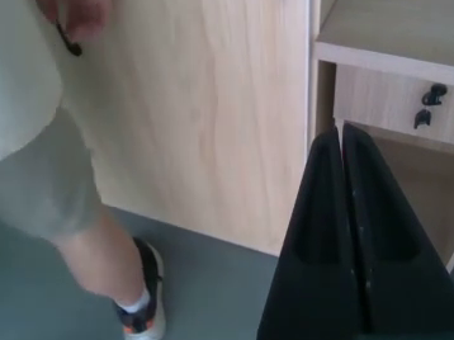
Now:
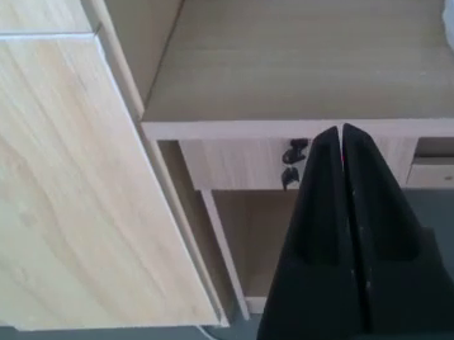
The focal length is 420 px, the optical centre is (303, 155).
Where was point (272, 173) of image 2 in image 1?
[405, 113]
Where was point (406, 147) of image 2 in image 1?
out of view
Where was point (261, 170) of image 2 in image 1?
[397, 108]
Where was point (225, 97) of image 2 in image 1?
[385, 37]
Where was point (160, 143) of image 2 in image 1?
[320, 64]
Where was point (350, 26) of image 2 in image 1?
out of view
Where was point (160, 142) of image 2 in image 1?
[321, 63]
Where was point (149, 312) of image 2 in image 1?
[250, 230]
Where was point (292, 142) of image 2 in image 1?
[433, 86]
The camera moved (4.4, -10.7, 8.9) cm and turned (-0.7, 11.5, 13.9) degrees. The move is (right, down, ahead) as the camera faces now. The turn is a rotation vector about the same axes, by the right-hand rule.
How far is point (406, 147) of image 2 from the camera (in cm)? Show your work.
In image 1: out of view, so can't triangulate
Depth ≈ 51.0 cm
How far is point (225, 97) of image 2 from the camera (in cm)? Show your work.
In image 1: (385, 37)
Lens distortion: small
Without the rotation = (385, 37) rotated by (0.7, -11.5, -13.9) degrees = (270, 27)
Parallax in y = 27 − 97 = -70 px
Pixels from centre = 27 − 155 = -128 px
Depth = (focal length × move down − pixels from centre × move ahead) ÷ parallax = (420 × (-10.7) − (-128) × 8.9) ÷ (-70) = (-4494 − (-1139.2)) ÷ (-70) = -3354.8 ÷ (-70) = 47.9 cm
